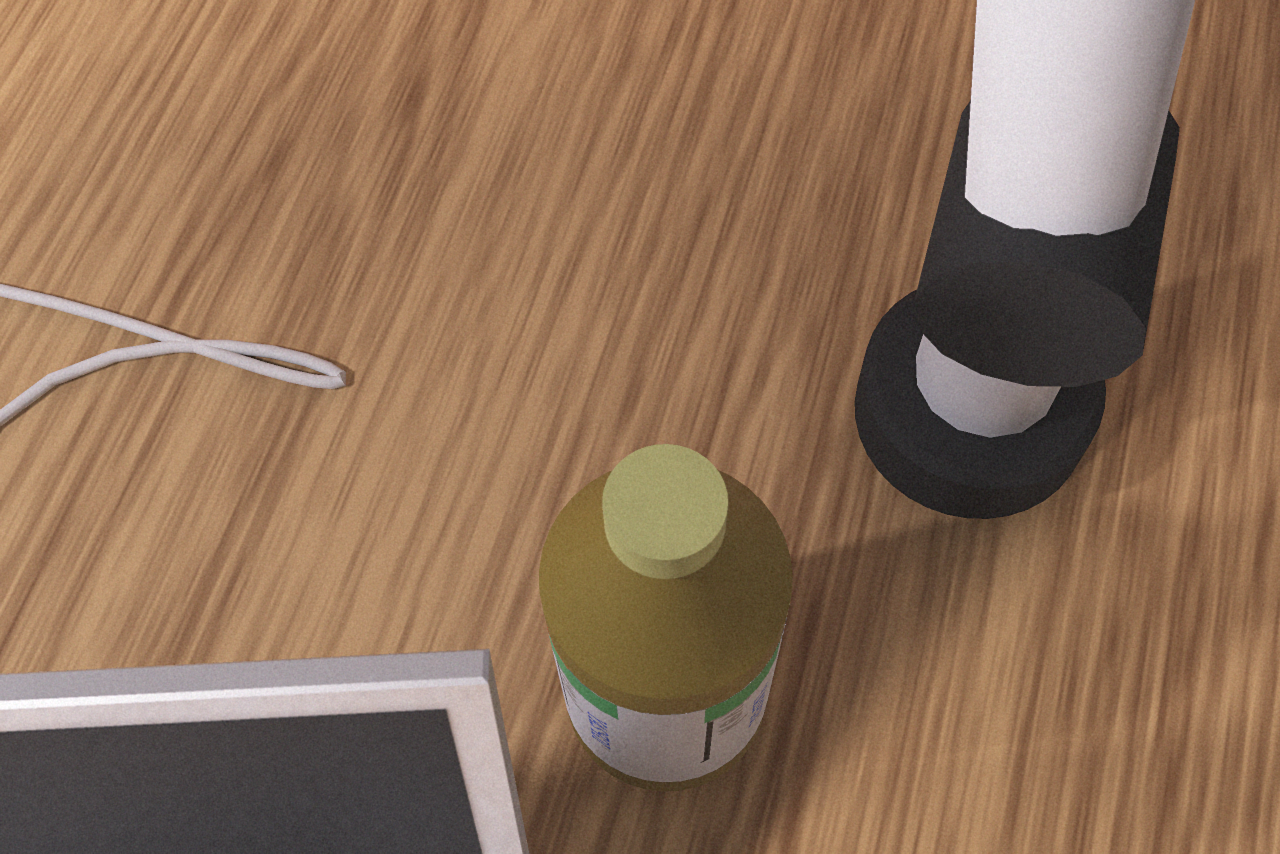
**In this image, which is closer: point (x=1248, y=207) or the bottle at pixel (x=665, y=616)? Tell me briefly.**
The bottle at pixel (x=665, y=616), by the look of it.

**Measure the straight-line distance from point (x=973, y=307) to the bottle at pixel (x=665, y=616). Report lengths in inches. Tell me briefly.**
Looks like 5.1 inches.

**Point (x=660, y=606) from point (x=661, y=845), distance in inches? Tell me briefly.**
About 5.7 inches.

